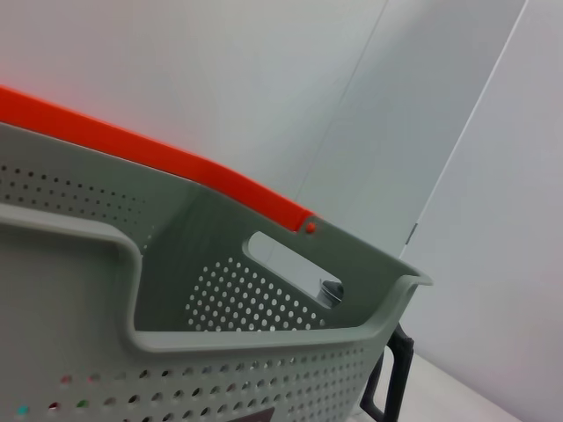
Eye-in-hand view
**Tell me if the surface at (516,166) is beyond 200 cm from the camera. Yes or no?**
no

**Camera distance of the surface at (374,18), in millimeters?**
630 mm

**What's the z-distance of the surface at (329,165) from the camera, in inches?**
27.2 in

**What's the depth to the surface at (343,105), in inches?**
25.8 in

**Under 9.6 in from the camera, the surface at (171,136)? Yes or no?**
no

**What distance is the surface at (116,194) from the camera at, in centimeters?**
44.9 cm

